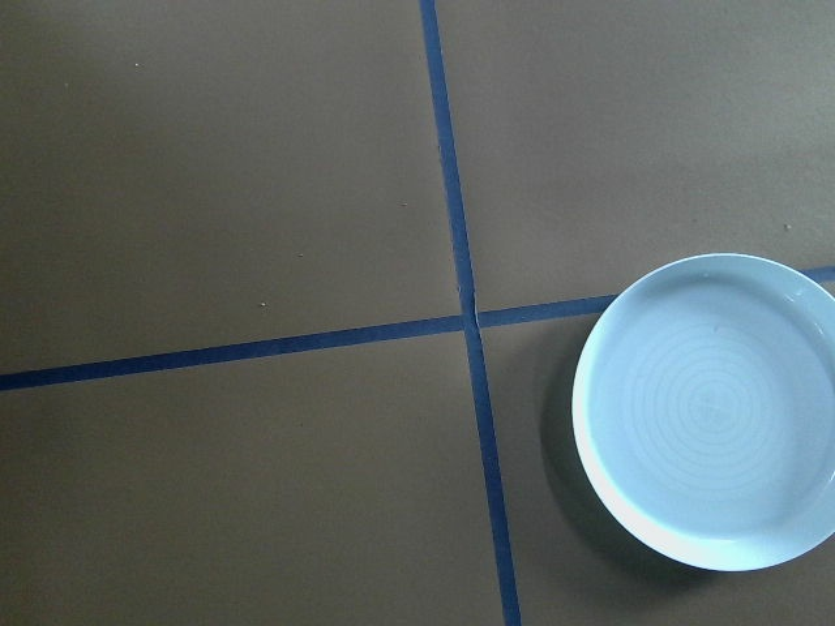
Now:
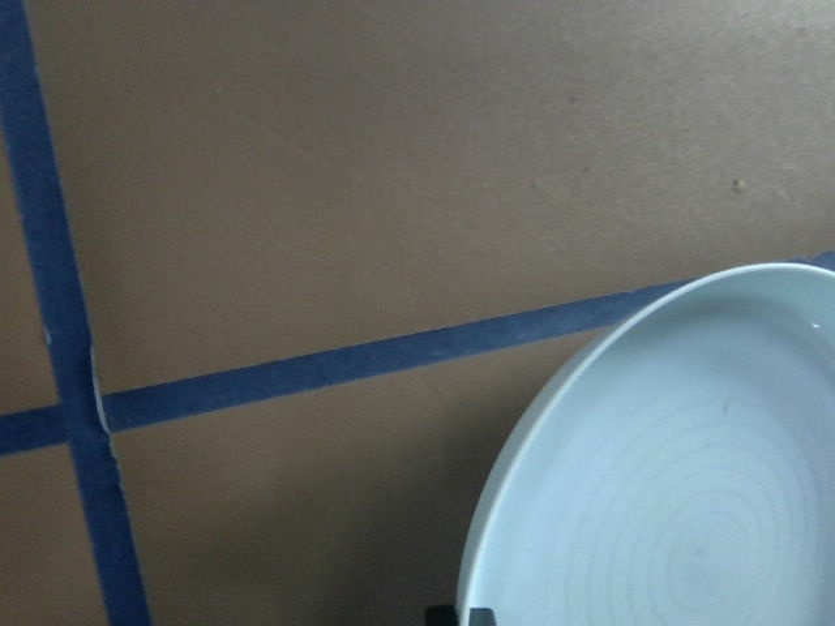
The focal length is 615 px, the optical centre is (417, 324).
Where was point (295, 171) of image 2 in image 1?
[553, 227]
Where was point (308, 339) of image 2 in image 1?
[557, 299]
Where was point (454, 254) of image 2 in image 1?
[627, 263]
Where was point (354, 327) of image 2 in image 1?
[578, 295]
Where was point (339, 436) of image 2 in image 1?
[570, 345]
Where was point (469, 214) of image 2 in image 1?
[634, 244]
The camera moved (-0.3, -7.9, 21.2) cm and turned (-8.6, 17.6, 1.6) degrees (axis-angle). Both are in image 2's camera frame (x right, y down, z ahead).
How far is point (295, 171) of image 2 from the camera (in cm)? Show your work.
Same point in image 1: (553, 227)
Lens distortion: small
Without the rotation = (553, 227) rotated by (8.6, -17.6, -1.6) degrees = (359, 130)
Shift in x = 359 - 295 = 64 px
Pixels from centre = 359 - 417 = -58 px
Depth = (focal length * move right - pixels from centre * move ahead) / shift = (615 * (-0.3) - (-58) * 21.2) / 64 = (-184.5 - (-1229.6)) / 64 = 1045.1 / 64 = 16.3 cm
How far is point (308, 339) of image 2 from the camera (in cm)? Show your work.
Same point in image 1: (557, 299)
Lens distortion: small
Without the rotation = (557, 299) rotated by (8.6, -17.6, -1.6) degrees = (364, 205)
Shift in y = 205 - 339 = -134 px
Pixels from centre = 205 - 324 = -119 px
Depth = (focal length * move down - pixels from centre * move ahead) / shift = (615 * (-7.9) - (-119) * 21.2) / (-134) = (-4858.5 - (-2522.8)) / (-134) = -2335.7 / (-134) = 17.4 cm
